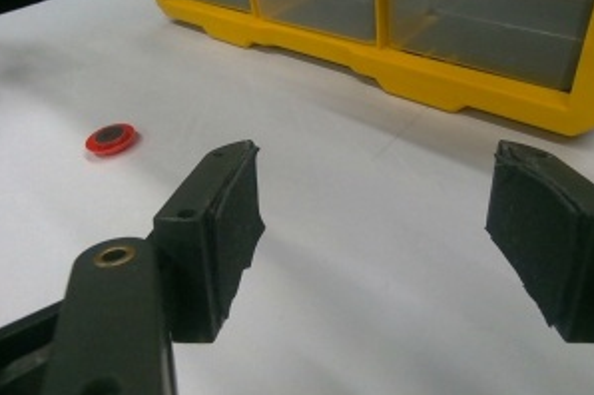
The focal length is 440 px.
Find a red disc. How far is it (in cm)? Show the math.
Location: (110, 140)
Edge pixels: (89, 147), (134, 132)
Span in the image = √((134 − 89)² + (147 − 132)²) = 47 px
True span ≈ 2.7 cm
Distance from the camera = focal length × true span / span in the image = 440 × 2.7 / 47 = 25.3 cm
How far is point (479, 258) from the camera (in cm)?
18.4
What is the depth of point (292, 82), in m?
0.31
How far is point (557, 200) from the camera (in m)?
0.08
